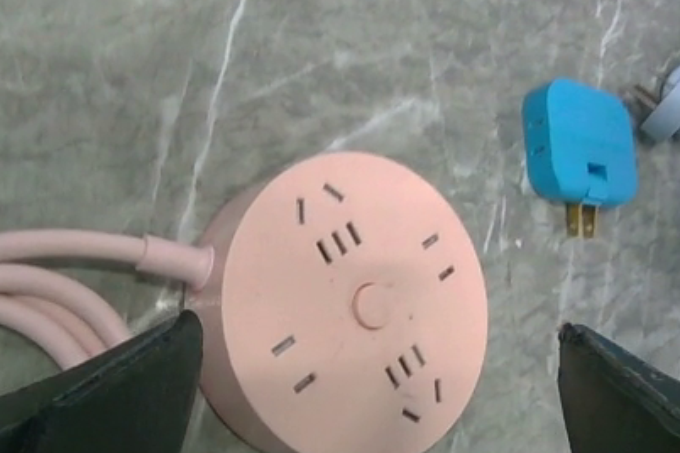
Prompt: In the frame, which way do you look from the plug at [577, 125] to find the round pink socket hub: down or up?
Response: down

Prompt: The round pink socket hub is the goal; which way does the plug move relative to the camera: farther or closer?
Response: closer

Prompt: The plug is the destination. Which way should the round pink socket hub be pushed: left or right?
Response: right

